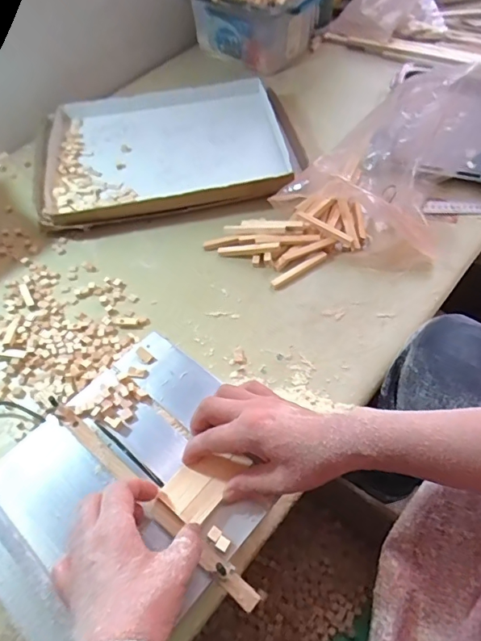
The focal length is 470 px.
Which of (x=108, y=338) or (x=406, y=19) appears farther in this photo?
(x=406, y=19)

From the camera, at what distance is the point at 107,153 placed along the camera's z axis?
2.789ft

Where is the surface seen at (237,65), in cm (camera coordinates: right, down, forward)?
(-0.7, -58.9, 108.1)

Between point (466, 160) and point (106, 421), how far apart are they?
734mm

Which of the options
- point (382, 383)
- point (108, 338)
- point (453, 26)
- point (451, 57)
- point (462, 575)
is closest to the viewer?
point (462, 575)

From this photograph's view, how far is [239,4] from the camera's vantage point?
0.87 m

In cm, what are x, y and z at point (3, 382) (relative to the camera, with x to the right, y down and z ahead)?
(-30.4, 7.9, 60.1)

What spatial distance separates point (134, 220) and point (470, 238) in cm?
52.5

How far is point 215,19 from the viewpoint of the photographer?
1018 mm

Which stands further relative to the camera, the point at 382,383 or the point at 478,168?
the point at 478,168

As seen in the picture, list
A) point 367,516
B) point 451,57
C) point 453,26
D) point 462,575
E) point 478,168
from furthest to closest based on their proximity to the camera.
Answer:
point 453,26, point 451,57, point 478,168, point 367,516, point 462,575

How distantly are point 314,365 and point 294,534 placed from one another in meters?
0.32

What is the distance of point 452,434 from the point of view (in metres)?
0.35

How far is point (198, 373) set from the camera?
19.54 inches

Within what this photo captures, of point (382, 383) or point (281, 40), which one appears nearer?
point (382, 383)

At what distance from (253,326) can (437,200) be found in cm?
37.9

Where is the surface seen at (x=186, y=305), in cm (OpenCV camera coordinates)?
(-7.8, -2.1, 66.6)

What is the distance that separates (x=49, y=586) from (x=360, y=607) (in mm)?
472

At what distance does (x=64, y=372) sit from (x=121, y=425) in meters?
0.18

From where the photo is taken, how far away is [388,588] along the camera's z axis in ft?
1.42

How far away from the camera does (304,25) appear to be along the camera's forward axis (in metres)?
1.04

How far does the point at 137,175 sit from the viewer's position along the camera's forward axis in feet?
2.67

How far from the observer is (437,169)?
77.8cm
